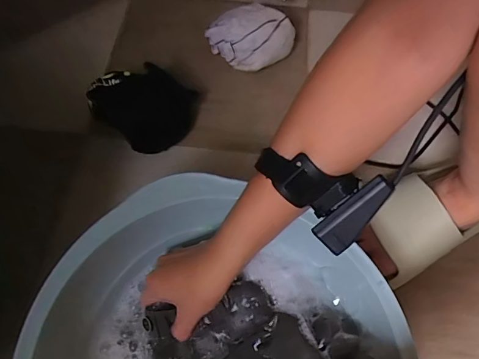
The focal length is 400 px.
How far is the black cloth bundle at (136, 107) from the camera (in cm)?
53.4
